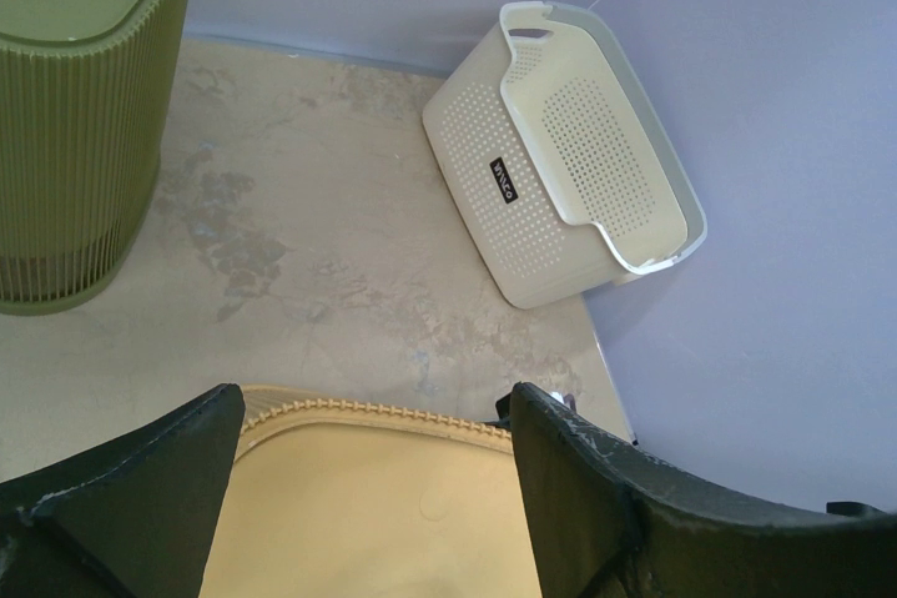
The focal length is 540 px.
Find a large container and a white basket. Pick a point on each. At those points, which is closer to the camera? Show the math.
Large container: pixel (21, 83), depth ≈ 23.4 cm
White basket: pixel (568, 236), depth ≈ 64.8 cm
Compare the depths: 23.4 < 64.8
Closer: large container
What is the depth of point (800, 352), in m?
0.697
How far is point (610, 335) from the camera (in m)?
0.906
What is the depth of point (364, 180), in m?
0.696
